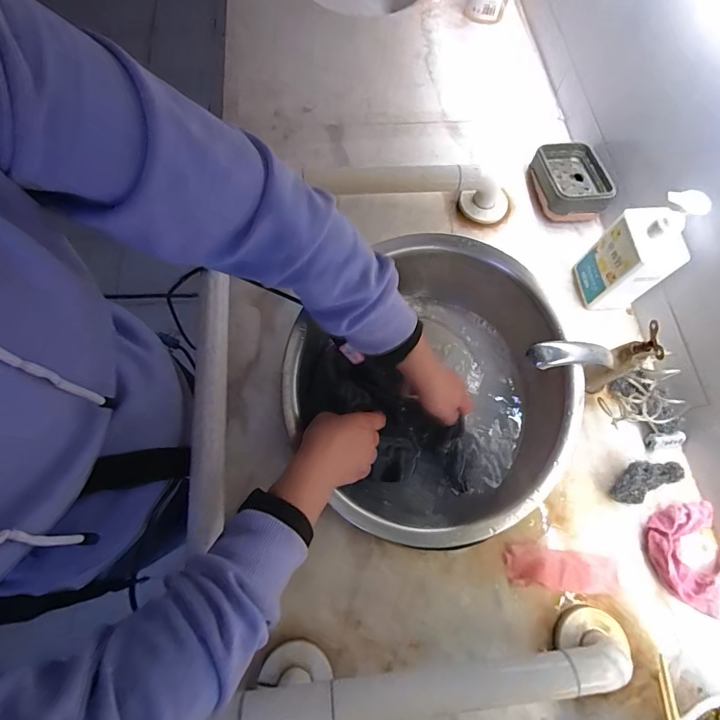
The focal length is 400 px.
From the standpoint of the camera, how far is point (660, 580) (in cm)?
45.7

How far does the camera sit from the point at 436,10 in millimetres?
827

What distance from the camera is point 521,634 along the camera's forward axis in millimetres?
439

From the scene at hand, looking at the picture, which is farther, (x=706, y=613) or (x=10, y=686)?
(x=706, y=613)

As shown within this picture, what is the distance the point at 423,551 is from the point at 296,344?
28.3 centimetres

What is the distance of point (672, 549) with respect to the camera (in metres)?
0.45

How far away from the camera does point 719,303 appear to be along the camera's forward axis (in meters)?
0.46

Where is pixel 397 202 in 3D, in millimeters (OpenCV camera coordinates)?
(61, -254, 644)

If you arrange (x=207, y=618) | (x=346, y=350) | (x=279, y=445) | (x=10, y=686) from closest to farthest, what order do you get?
1. (x=10, y=686)
2. (x=207, y=618)
3. (x=346, y=350)
4. (x=279, y=445)

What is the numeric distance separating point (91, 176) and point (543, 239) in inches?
24.09

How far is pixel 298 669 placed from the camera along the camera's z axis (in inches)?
16.10

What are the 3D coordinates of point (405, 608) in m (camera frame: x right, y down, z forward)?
(0.050, 0.277, 0.446)

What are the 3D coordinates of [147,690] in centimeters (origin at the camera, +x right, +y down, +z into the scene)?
(-12.0, 18.7, 22.6)

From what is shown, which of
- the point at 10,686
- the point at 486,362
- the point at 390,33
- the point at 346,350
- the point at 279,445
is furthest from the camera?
the point at 390,33

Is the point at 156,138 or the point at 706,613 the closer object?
the point at 156,138

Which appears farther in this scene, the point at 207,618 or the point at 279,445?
the point at 279,445

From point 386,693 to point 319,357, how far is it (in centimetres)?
35.5

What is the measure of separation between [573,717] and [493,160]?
0.76 m

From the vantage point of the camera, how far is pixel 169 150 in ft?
0.75

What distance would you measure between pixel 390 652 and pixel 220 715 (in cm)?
17.6

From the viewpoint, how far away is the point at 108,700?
21.7cm

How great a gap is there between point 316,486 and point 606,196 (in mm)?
588

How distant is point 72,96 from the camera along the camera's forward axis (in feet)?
0.63
